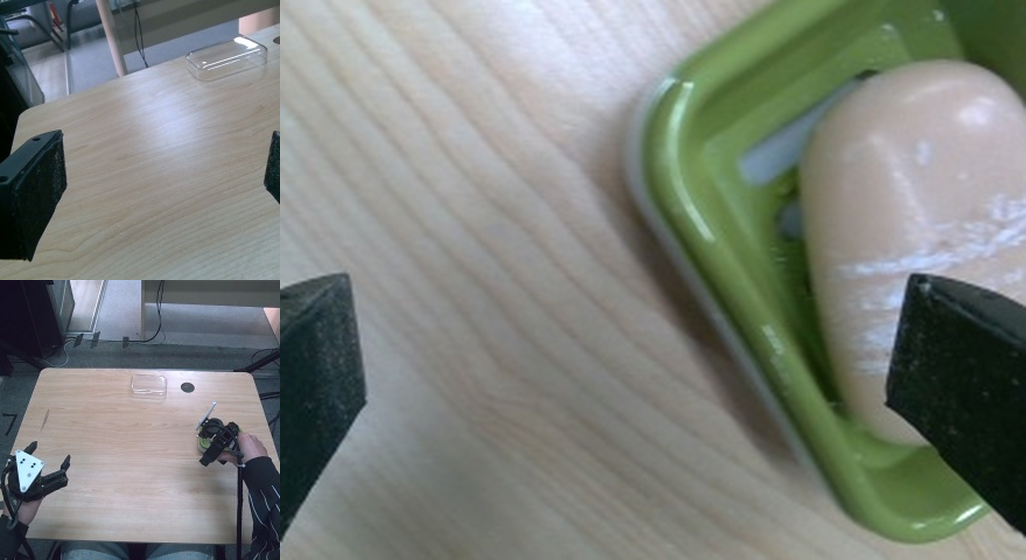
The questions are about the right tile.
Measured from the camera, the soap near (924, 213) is 124 mm away.
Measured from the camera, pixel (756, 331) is 123 mm away.
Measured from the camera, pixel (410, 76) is 130 mm away.
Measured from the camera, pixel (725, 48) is 110 mm away.
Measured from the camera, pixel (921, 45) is 144 mm away.
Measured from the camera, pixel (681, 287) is 155 mm away.
